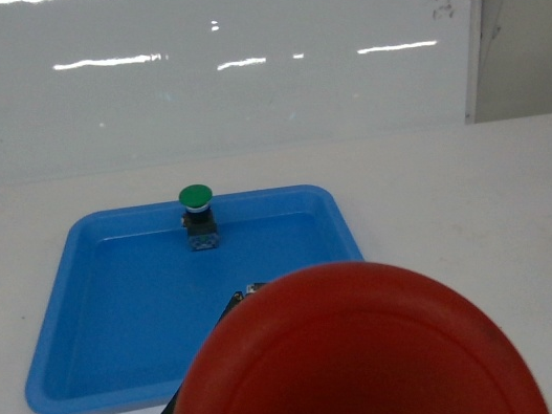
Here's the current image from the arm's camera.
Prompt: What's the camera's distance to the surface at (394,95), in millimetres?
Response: 734mm.

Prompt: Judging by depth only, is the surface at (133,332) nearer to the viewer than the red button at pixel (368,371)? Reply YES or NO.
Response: NO.

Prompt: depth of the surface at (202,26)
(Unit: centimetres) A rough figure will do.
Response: 63cm.

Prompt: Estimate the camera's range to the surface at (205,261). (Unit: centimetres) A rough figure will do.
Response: 49cm.

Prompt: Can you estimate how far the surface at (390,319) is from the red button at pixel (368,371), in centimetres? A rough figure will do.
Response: 1cm.

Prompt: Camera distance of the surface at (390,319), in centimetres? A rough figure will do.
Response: 8cm.

